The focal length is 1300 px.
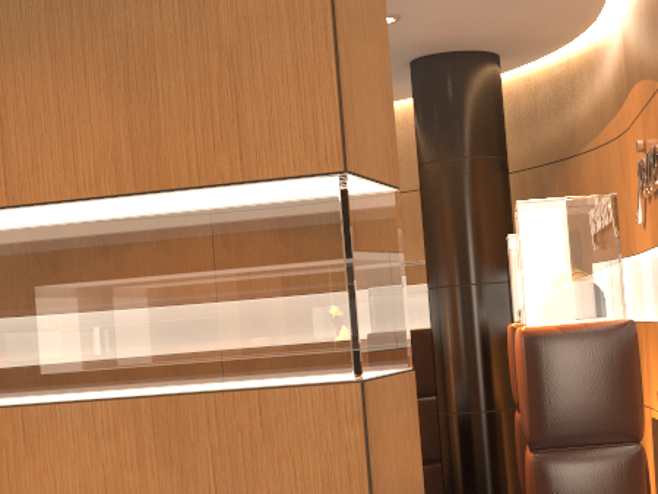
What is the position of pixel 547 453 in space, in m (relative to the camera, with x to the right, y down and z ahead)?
(0.86, 0.81, 5.01)

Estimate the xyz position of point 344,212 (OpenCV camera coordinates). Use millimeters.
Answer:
(31, -66, 2522)

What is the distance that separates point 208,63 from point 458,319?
6005 millimetres

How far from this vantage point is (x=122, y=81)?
2668 millimetres

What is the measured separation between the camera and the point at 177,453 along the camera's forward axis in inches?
102

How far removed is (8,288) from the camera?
2734 millimetres

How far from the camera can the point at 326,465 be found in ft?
8.23

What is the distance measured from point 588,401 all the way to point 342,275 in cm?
271

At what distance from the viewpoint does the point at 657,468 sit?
24.3ft

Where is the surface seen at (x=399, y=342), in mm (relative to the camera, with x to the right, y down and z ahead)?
(153, 206, 2789)

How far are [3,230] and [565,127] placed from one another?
21.6ft

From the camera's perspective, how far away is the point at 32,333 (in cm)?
271

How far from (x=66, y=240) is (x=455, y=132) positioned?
19.7ft

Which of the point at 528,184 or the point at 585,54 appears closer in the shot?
the point at 585,54

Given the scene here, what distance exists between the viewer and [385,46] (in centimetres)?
288

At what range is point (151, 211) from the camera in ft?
8.67

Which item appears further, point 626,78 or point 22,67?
point 626,78

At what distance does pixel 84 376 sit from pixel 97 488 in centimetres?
23

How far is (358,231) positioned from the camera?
2565mm

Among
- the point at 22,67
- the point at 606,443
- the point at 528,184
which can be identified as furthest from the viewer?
the point at 528,184

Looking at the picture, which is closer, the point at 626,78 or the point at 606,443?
the point at 606,443

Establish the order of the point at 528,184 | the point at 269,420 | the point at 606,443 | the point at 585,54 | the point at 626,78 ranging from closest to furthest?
the point at 269,420, the point at 606,443, the point at 626,78, the point at 585,54, the point at 528,184

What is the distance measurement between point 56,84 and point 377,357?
85cm
